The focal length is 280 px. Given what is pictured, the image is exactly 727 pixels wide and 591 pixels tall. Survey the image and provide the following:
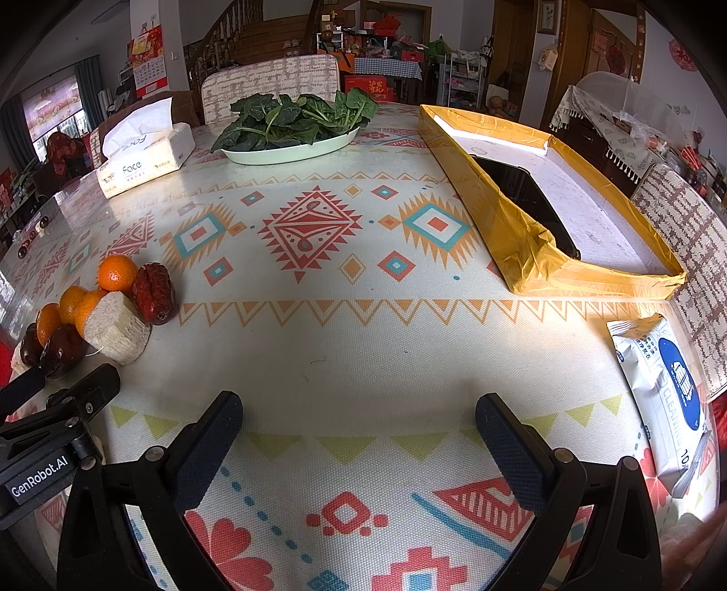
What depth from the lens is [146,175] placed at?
0.838ft

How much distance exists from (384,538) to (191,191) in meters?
0.318

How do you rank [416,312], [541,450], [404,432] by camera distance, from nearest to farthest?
[541,450] < [404,432] < [416,312]

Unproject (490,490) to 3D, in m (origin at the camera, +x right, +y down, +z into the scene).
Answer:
(0.054, 0.072, 0.088)

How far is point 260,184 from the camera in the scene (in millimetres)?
227

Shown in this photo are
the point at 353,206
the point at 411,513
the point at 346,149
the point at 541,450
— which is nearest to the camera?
the point at 541,450

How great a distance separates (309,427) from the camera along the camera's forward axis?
0.351ft

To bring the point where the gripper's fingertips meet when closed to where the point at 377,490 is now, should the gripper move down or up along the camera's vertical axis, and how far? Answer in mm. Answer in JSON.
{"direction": "down", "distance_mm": 31}

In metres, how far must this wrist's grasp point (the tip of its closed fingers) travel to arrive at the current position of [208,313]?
0.094

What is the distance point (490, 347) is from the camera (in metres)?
0.129

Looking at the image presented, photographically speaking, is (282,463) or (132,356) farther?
(132,356)

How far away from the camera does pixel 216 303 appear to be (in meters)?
0.145

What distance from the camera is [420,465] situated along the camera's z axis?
97 mm

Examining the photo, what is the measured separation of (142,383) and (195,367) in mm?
36

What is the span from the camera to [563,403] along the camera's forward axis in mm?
108

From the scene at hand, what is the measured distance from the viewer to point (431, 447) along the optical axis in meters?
0.102

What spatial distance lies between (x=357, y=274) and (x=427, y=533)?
0.134 metres

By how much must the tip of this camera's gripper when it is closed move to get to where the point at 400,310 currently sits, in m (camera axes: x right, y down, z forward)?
(0.020, -0.038, 0.013)

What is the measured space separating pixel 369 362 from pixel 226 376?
68 millimetres

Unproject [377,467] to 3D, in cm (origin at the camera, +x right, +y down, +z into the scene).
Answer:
(0.7, 6.0, 9.7)

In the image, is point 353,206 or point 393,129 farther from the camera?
point 393,129

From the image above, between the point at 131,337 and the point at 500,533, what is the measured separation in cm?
19.8

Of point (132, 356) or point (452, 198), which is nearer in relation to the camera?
point (132, 356)

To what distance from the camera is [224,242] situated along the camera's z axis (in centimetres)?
17.7

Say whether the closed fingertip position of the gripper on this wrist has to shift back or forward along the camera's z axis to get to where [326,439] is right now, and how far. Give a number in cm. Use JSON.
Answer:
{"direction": "back", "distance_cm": 2.5}

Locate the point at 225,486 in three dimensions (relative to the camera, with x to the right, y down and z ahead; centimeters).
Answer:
(-5.5, 7.1, 8.9)

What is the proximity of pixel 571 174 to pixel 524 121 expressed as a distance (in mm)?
2718
